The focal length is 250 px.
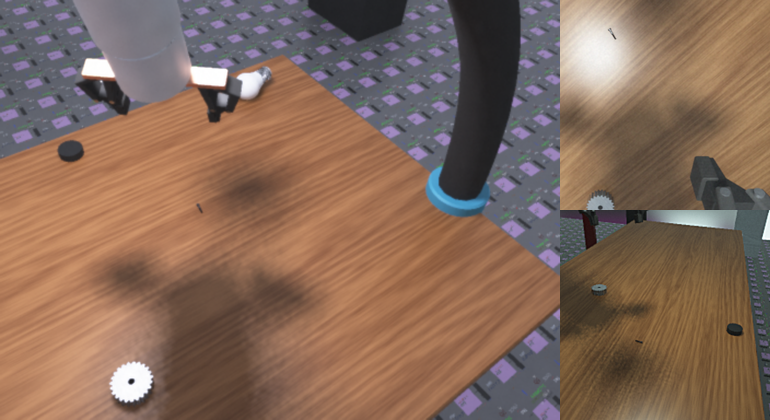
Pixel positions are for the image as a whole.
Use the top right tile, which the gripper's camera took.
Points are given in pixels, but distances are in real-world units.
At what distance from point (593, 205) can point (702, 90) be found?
240 millimetres

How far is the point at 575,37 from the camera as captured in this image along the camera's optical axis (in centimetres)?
32.9

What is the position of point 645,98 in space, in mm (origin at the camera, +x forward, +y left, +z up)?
(371, 30, 10)

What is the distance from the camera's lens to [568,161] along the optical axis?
1.210ft

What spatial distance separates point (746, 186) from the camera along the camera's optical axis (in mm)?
442

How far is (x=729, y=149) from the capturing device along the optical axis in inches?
16.48

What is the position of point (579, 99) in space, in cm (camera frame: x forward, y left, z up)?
(35.0, 12.3, 0.8)

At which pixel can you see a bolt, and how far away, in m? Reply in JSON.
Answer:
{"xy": [612, 33], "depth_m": 0.336}

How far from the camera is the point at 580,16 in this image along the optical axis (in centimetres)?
32.5

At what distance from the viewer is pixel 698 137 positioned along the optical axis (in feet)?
1.323

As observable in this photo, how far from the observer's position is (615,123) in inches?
14.58

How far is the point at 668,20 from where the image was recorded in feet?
1.154

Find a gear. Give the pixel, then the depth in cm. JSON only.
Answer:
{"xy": [600, 204], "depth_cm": 38.0}
